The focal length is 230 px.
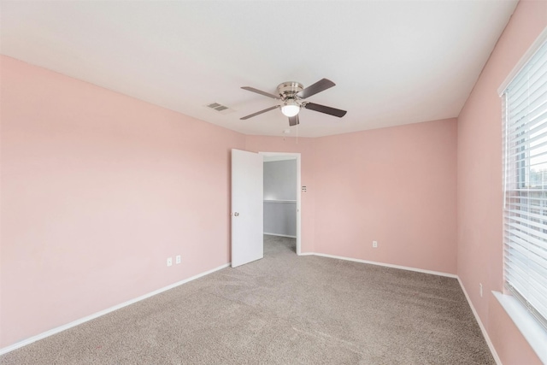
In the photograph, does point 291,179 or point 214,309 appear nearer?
point 214,309

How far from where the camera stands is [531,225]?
1.41 metres

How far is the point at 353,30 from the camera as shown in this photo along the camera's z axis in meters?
1.60

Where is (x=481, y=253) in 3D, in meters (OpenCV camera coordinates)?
(2.00, 0.68, 2.25)

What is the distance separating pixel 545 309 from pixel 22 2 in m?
3.46

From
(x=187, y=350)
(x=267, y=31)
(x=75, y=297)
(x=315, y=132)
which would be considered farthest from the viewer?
(x=315, y=132)

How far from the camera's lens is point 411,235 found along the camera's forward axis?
3875 mm

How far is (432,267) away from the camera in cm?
371

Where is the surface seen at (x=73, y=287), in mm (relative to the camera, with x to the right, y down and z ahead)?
(-1978, 1042, 2320)

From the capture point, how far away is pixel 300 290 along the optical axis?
3.13 meters

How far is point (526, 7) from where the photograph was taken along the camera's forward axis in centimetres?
130

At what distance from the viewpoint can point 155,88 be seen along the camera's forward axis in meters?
2.56

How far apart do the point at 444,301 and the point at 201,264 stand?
3281 millimetres

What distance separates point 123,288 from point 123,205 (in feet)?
3.15

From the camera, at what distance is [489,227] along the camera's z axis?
2.04 m

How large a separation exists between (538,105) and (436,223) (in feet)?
9.25

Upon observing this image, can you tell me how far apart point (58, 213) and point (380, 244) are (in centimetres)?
443

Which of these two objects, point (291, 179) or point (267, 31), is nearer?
point (267, 31)

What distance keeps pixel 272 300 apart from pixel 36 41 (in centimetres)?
325

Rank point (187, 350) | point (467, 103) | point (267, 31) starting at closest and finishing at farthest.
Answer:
point (267, 31)
point (187, 350)
point (467, 103)

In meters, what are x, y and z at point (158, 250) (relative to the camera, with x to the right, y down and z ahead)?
(-1.51, 0.89, 3.08)

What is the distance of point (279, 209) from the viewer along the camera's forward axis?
6.83m
